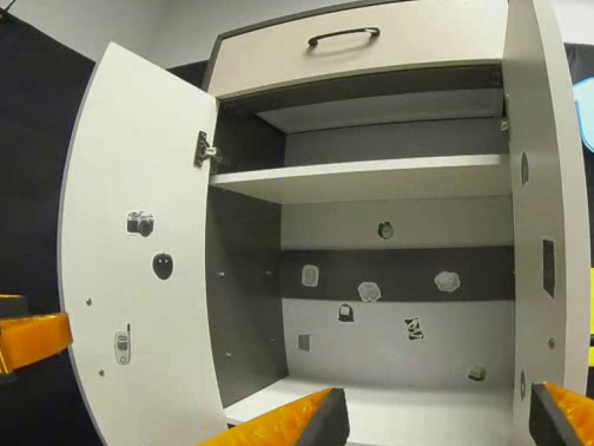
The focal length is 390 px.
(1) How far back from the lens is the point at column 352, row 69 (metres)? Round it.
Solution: 0.21
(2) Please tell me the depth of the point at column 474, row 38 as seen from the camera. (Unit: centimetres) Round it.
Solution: 18
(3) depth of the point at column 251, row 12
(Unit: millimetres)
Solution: 706
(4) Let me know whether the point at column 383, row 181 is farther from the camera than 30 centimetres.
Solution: No
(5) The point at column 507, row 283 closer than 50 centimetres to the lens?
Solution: Yes
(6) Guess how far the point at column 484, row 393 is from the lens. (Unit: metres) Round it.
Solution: 0.25
